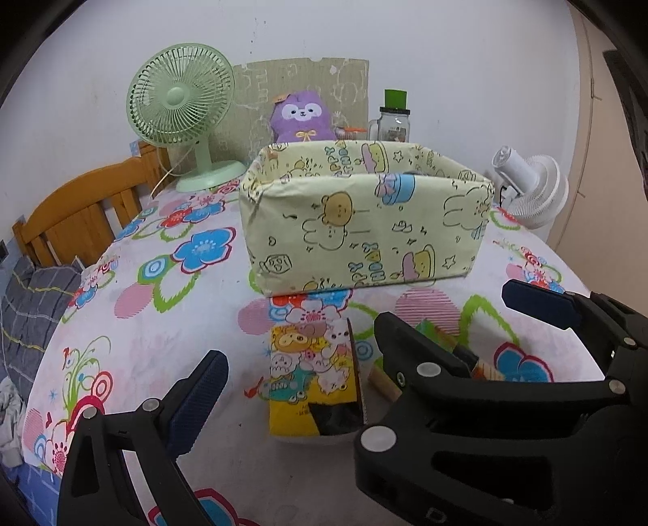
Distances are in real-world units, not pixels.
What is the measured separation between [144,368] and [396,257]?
218 millimetres

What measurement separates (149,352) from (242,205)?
0.141 meters

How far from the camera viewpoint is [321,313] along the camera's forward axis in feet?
0.630

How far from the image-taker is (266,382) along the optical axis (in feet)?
0.486

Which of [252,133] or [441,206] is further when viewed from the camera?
[252,133]

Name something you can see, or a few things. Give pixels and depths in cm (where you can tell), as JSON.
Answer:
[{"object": "green lid", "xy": [395, 99], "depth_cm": 42.6}, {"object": "wooden chair", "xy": [81, 211]}, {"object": "green desk fan", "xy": [178, 97], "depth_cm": 28.1}, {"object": "yellow cartoon-print tissue pack", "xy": [312, 376], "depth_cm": 12.6}, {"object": "white fan", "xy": [531, 190], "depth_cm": 54.0}]

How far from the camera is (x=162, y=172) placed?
0.513m

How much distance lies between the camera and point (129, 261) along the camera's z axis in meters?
0.261

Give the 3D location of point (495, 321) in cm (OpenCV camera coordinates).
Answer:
(14.5, 3.3, 17.6)

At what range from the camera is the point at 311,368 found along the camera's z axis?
0.427 ft

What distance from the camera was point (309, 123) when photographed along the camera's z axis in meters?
0.461

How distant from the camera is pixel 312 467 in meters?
0.107

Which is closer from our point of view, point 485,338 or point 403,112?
point 485,338

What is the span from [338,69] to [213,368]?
27.34 inches

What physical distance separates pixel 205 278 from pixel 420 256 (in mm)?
201

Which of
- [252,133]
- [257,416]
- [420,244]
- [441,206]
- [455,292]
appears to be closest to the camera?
[257,416]

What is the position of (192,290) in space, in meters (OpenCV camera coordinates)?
(-0.130, 0.007, 0.216)

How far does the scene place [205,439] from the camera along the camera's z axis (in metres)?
0.116
